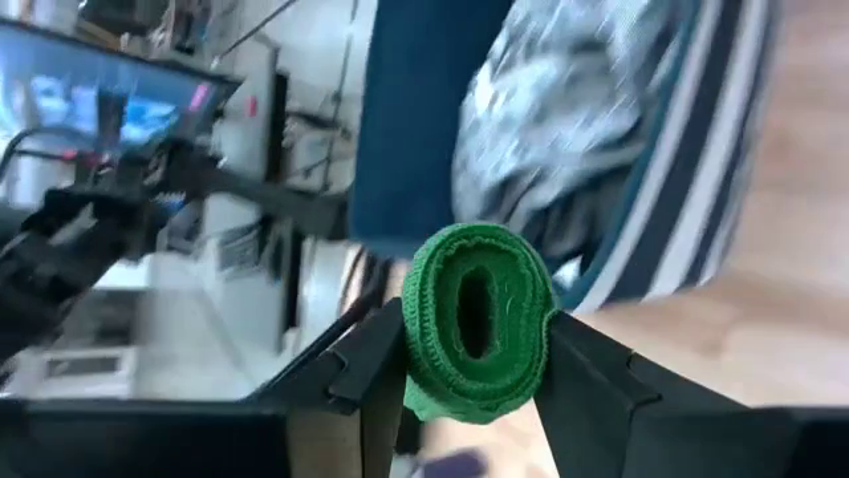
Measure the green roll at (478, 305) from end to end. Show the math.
Physical size ~ 4.1 cm
Edges: (478, 223), (478, 422)
Size in pixels = 422 - 223 = 199 px
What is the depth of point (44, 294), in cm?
32.3
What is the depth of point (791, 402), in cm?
34.6
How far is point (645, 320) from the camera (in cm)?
44.5
